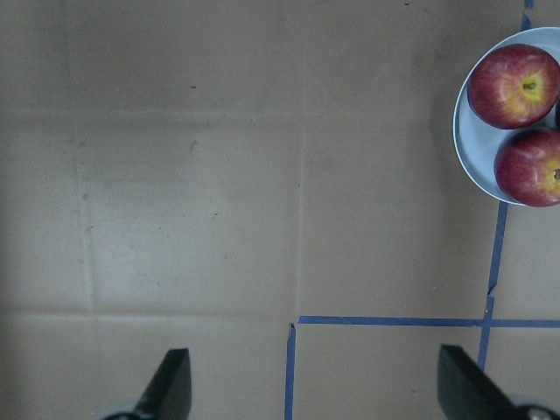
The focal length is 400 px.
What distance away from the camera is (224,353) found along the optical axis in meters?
0.50

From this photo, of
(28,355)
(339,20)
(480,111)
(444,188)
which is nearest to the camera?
(480,111)

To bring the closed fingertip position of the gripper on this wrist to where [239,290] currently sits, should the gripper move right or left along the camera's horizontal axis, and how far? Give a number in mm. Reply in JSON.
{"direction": "left", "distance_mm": 66}

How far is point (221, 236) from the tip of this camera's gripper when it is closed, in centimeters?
32.2

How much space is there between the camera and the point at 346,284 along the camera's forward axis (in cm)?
48.1

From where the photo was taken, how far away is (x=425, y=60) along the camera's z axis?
0.43 m

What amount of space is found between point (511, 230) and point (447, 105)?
0.542ft

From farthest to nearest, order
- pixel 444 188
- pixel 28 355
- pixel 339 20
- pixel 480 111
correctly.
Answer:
pixel 28 355 → pixel 444 188 → pixel 339 20 → pixel 480 111

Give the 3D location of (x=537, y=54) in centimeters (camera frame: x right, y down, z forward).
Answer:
(22.9, -13.9, 36.5)

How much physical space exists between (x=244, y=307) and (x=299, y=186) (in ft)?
0.53

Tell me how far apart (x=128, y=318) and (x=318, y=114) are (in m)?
0.33

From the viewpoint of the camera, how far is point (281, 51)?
1.408ft

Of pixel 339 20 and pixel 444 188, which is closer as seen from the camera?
pixel 339 20

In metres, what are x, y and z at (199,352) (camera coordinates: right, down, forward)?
(-0.105, 0.179, 0.499)

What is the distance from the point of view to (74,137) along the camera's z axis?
446 millimetres

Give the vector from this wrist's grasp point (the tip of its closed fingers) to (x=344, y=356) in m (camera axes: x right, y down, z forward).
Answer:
(0.062, 0.125, 0.340)

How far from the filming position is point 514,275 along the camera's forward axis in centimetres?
48.0

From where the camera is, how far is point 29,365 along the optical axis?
502 millimetres

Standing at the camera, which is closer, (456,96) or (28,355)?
(456,96)

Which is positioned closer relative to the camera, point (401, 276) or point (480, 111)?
point (480, 111)

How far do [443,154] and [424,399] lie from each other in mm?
309

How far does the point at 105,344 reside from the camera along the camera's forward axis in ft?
1.63

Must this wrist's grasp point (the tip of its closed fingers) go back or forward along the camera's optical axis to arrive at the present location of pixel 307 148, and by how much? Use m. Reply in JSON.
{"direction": "forward", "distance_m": 0.290}

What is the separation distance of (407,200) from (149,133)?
29.9cm

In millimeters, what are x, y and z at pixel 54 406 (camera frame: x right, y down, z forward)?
(-296, 255, 515)

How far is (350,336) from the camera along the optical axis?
49.5 cm

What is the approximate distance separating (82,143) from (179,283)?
19.2 cm
